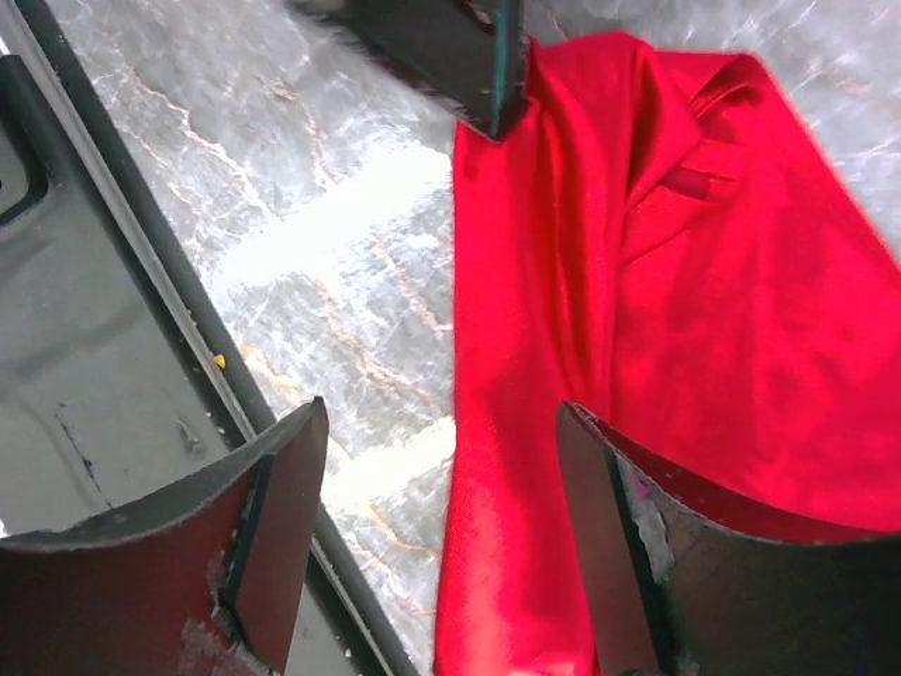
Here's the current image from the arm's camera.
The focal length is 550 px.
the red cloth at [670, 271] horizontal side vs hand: right
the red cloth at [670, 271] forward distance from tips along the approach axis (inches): 2.2
